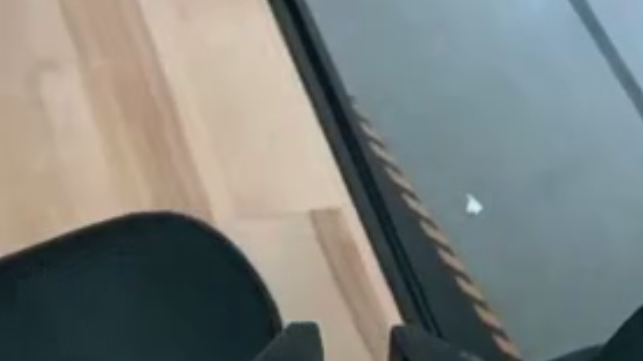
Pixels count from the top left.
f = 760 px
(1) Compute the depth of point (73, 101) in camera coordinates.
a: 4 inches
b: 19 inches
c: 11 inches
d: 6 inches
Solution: c
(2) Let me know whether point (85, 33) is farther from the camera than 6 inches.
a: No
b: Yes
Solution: b
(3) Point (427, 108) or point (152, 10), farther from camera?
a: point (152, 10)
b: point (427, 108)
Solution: b
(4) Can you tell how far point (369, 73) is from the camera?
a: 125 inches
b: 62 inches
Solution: b
